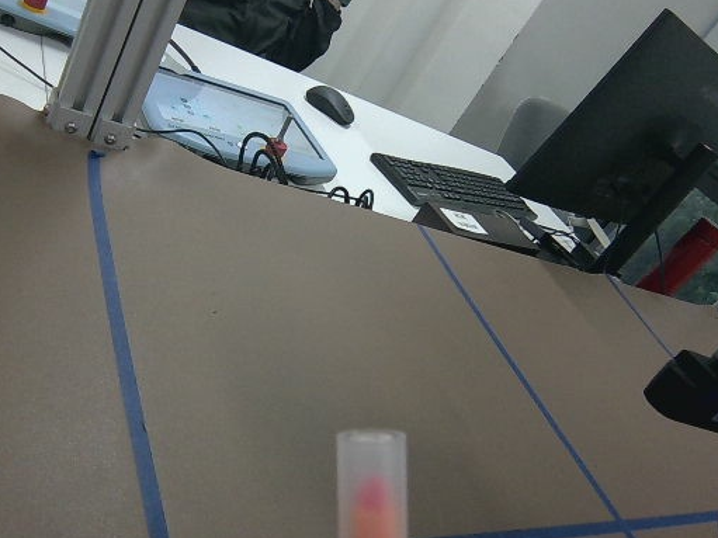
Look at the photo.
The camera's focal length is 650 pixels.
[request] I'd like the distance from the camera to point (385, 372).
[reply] Maybe 52.5 centimeters.
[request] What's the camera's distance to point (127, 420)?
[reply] Its depth is about 35.4 centimeters.
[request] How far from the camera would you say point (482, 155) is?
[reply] Maybe 168.7 centimeters.
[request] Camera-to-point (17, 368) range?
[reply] I'd say 34.1 centimeters.
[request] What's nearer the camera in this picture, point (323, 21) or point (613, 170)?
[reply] Point (613, 170) is closer to the camera.
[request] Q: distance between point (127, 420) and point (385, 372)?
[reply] approx 22.7 centimeters
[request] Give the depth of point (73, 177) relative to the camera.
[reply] Close to 49.5 centimeters.
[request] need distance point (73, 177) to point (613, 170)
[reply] Roughly 88.4 centimeters in a straight line.
